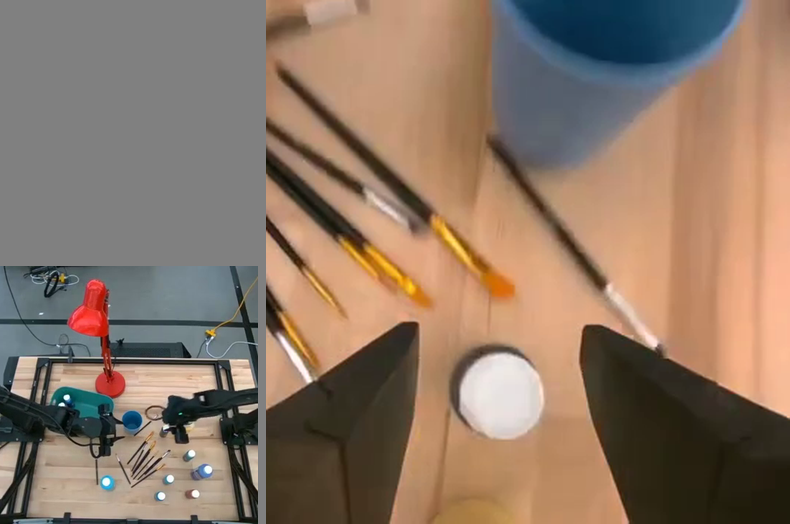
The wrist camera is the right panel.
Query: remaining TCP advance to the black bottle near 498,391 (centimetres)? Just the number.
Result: 3.1
